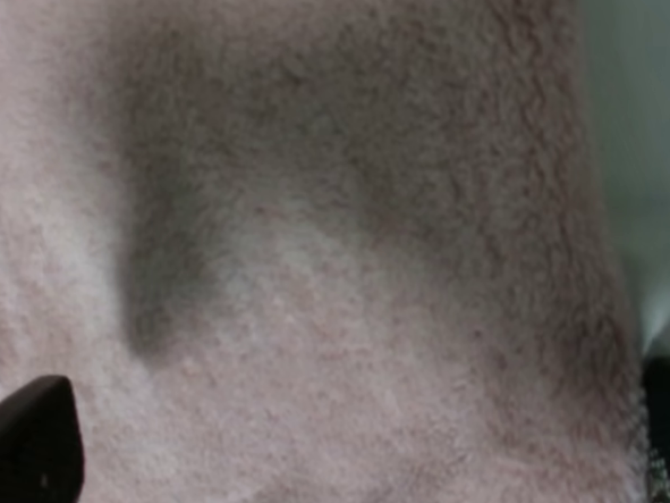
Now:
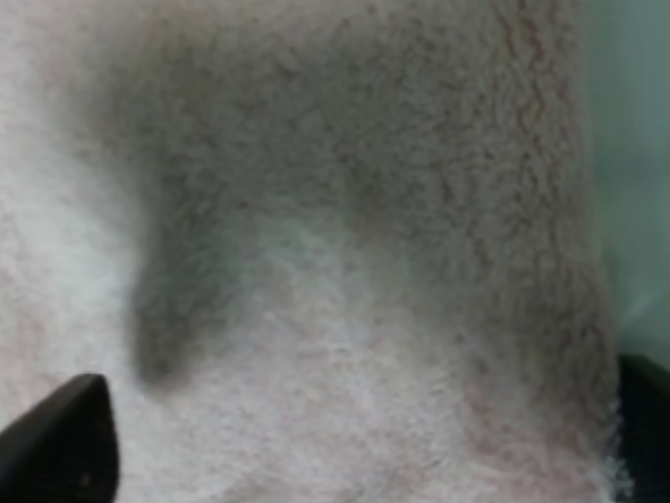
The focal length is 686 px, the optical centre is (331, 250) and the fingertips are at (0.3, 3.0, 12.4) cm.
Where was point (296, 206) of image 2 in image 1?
[311, 209]
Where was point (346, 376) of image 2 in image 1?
[367, 376]
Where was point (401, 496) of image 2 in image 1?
[429, 493]
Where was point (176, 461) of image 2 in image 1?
[205, 465]
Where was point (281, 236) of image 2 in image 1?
[298, 240]
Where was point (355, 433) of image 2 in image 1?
[380, 432]
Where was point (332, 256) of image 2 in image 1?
[349, 257]
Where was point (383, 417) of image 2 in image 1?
[406, 416]
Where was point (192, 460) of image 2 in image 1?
[221, 463]
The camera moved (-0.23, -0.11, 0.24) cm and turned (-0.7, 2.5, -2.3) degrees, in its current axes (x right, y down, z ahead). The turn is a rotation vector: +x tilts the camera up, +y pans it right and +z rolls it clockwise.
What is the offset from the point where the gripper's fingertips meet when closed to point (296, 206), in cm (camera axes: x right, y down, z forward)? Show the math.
Same point in image 1: (311, 209)
Lens distortion: small
Corrected for the turn = (311, 209) rotated by (0.7, -2.5, 2.3) degrees = (283, 199)
Shift in x = 283 - 296 = -13 px
Pixels from centre = 283 - 331 = -48 px
Depth = (focal length * move right - pixels from centre * move ahead) / shift = (686 * (-0.23) - (-48) * 0.24) / (-13) = (-157.78 - (-11.52)) / (-13) = -146.26 / (-13) = 11.3 cm
Right of the camera = (x - centre x) * depth / focal length = (296 - 331) * 11.3 / 686 = -0.6 cm
Down from the camera = (y - centre y) * depth / focal length = (206 - 250) * 11.3 / 686 = -0.7 cm
From the fingertips = (right, down, depth) - fingertips = (-0.6, -0.7, 11.3) - (0.3, 3.0, 12.4) = (-0.9, -3.7, -1.1) cm
Between the fingers? no
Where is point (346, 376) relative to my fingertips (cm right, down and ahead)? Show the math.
Same point in image 1: (367, 376)
Lens distortion: small
Corrected for the turn = (367, 376) rotated by (0.7, -2.5, 2.3) degrees = (332, 368)
Shift in x = 332 - 346 = -14 px
Pixels from centre = 332 - 331 = 1 px
Depth = (focal length * move right - pixels from centre * move ahead) / shift = (686 * (-0.23) - 1 * 0.24) / (-14) = (-157.78 - 0.24) / (-14) = -158.02 / (-14) = 11.3 cm
Right of the camera = (x - centre x) * depth / focal length = (346 - 331) * 11.3 / 686 = 0.2 cm
Down from the camera = (y - centre y) * depth / focal length = (376 - 250) * 11.3 / 686 = 2.1 cm
From the fingertips = (right, down, depth) - fingertips = (0.2, 2.1, 11.3) - (0.3, 3.0, 12.4) = (-0.1, -0.9, -1.1) cm
Between the fingers? maybe
